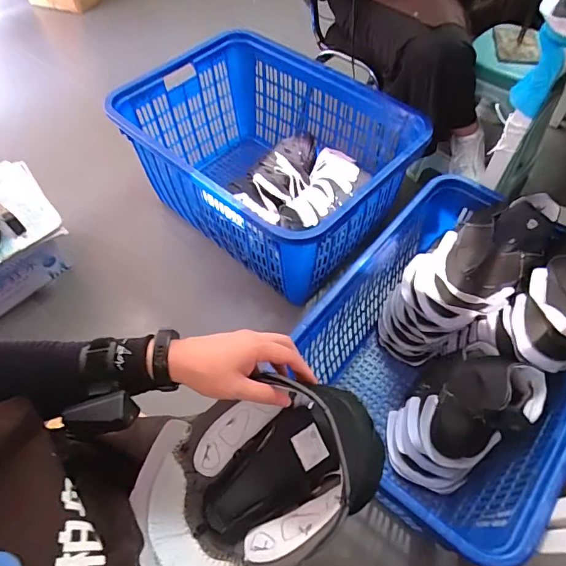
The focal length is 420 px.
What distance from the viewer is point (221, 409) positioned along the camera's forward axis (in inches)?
19.78

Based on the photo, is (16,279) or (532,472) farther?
(16,279)

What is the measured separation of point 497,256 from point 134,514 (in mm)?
823

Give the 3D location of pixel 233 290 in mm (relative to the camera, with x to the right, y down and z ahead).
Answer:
(-195, 28, 1673)

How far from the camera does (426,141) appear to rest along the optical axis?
114.7 cm

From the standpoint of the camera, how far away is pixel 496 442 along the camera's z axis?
97.3cm

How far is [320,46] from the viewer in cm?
139.5

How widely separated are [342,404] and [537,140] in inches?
50.77

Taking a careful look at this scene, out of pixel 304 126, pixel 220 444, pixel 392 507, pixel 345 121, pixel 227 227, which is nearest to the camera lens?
pixel 220 444

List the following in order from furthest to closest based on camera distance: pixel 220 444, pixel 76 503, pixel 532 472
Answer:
pixel 532 472 → pixel 220 444 → pixel 76 503

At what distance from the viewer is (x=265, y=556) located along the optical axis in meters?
0.44

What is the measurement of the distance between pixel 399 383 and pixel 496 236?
1.597ft

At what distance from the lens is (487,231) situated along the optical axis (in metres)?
0.93

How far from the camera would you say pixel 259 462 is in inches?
19.81

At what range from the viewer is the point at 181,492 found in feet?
1.60

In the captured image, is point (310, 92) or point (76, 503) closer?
point (76, 503)

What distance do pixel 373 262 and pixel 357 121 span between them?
1.775 feet

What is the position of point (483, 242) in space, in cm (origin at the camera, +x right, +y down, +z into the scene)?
(44.1, -8.8, 93.3)

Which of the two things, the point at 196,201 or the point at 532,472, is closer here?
the point at 532,472

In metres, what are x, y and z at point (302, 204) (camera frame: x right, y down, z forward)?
(0.064, -0.251, 1.351)

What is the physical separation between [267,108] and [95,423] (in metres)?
1.41

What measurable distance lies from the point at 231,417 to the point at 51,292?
46.00 inches

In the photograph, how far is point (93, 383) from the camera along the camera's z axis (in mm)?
430
